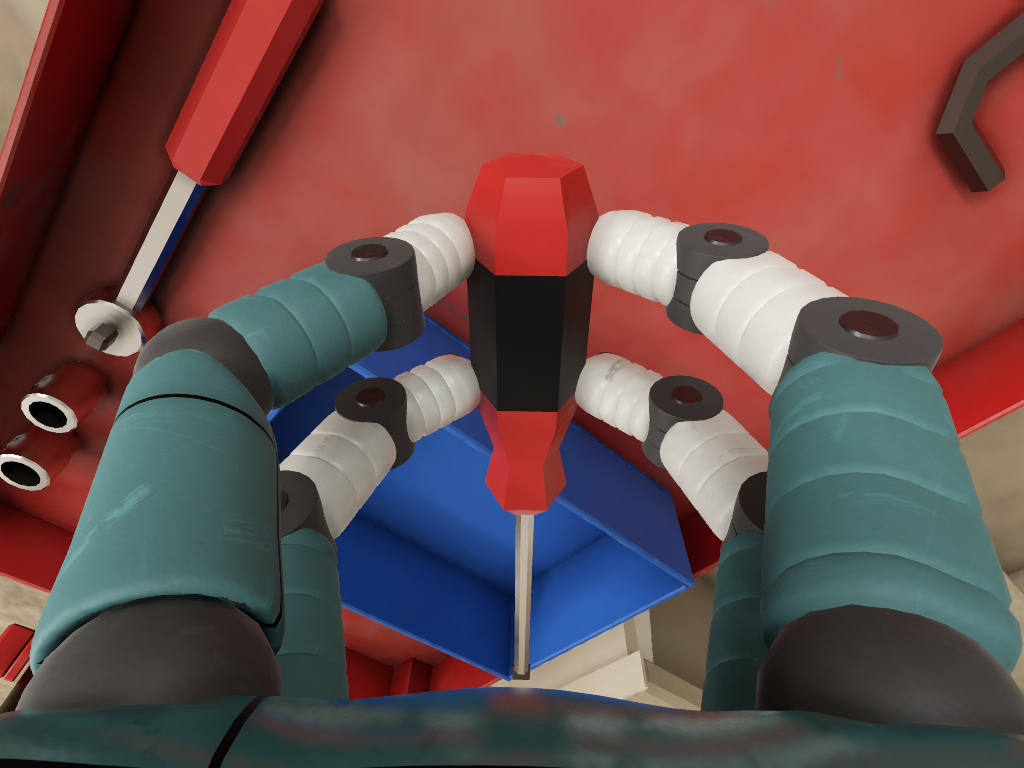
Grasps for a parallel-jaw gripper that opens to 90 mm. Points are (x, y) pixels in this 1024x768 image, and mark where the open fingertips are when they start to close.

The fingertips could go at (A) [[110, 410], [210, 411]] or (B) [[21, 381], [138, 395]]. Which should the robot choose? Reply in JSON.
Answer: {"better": "B", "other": "finger_hits_object"}

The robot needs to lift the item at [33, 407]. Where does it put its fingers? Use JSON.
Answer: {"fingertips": [[34, 356], [119, 412]]}

